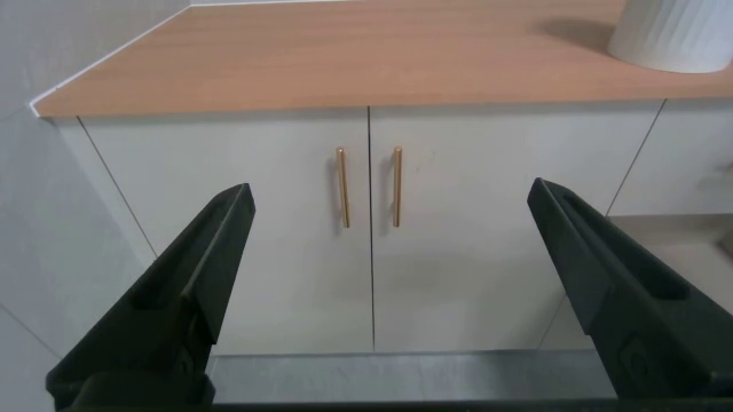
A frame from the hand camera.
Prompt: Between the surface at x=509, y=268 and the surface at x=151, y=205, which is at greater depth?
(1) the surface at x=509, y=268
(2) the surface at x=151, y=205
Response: 1

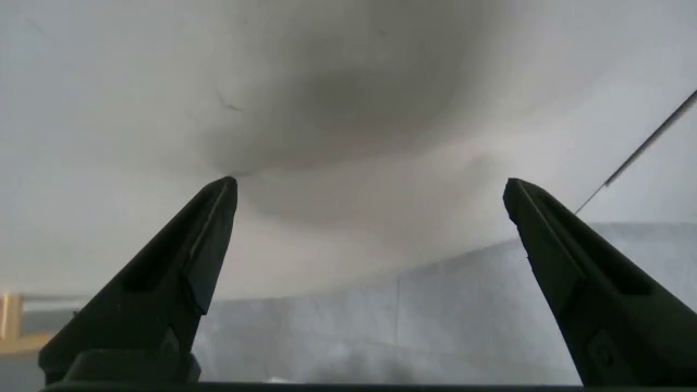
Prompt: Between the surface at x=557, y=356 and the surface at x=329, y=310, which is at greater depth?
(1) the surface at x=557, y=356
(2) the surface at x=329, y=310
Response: 2

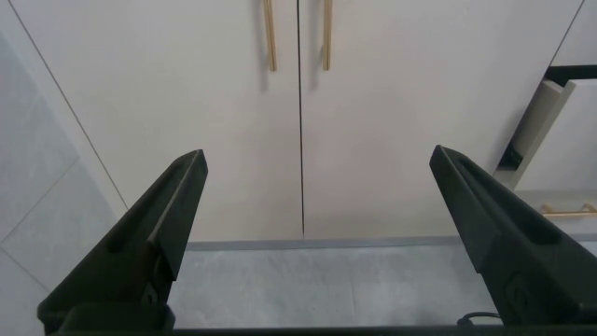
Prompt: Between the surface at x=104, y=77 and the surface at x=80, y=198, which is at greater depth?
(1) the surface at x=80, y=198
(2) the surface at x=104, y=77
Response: 1

